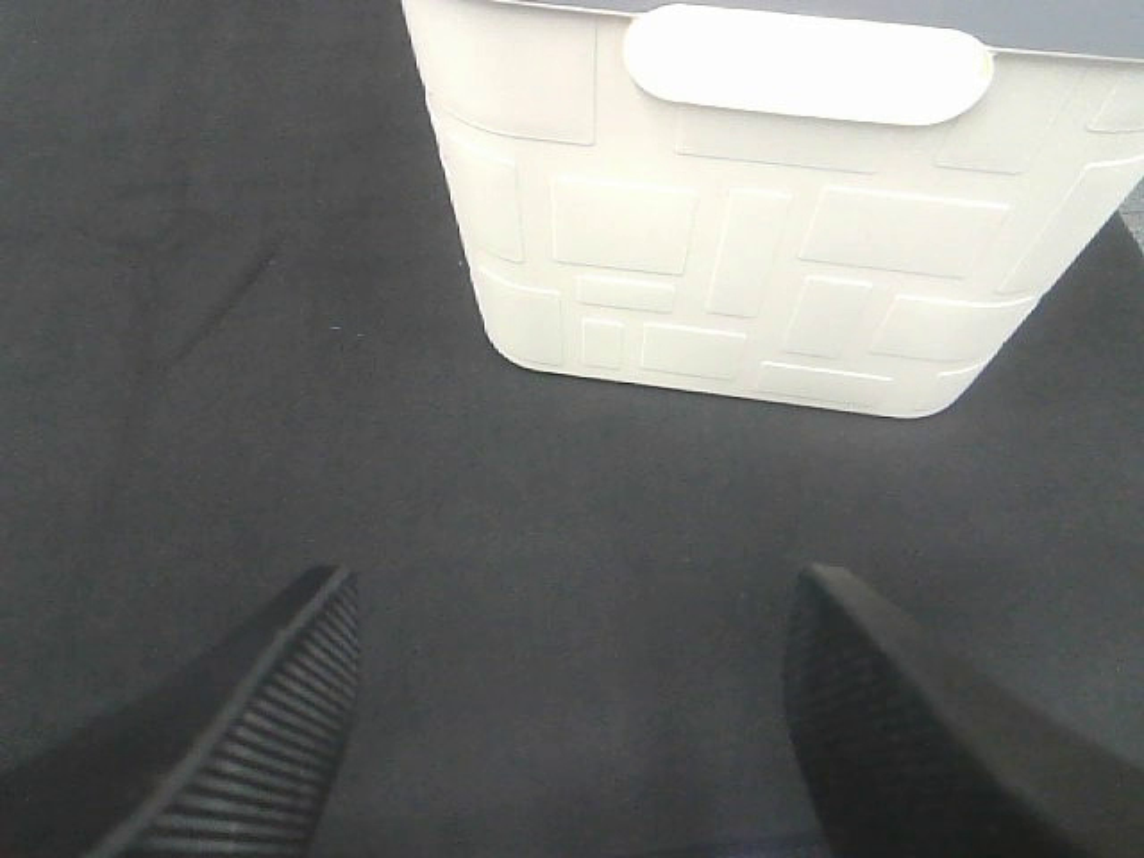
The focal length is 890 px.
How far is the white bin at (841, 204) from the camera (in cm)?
27.7
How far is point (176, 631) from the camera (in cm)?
33.2
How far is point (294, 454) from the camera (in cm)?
37.2
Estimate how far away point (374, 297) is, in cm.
41.8
